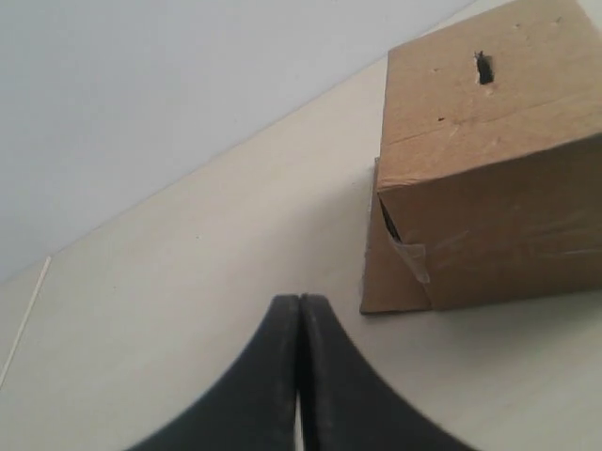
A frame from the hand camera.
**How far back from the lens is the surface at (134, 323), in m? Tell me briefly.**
The camera is separated from the surface at (134, 323) by 0.479 m.

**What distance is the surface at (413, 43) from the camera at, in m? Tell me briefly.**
In this image, the depth of the surface at (413, 43) is roughly 0.383 m.

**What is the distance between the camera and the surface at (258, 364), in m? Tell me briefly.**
The range from the camera to the surface at (258, 364) is 0.082 m.

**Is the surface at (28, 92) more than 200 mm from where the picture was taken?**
Yep

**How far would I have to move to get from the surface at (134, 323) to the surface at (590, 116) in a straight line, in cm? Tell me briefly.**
A string stretched from the surface at (134, 323) to the surface at (590, 116) would measure 43.3 cm.

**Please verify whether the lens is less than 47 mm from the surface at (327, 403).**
Nope

